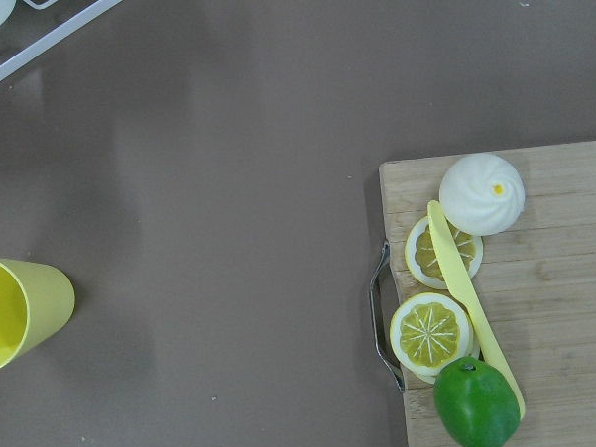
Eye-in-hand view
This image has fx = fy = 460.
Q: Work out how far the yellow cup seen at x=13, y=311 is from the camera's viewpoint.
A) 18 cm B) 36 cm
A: B)
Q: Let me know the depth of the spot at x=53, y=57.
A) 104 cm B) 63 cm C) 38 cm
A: C)
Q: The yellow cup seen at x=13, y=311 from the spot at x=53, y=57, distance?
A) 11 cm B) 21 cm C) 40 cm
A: B)
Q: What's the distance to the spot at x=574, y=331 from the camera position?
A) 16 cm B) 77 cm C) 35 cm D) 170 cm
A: C)
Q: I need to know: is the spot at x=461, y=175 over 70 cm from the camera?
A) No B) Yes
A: A)
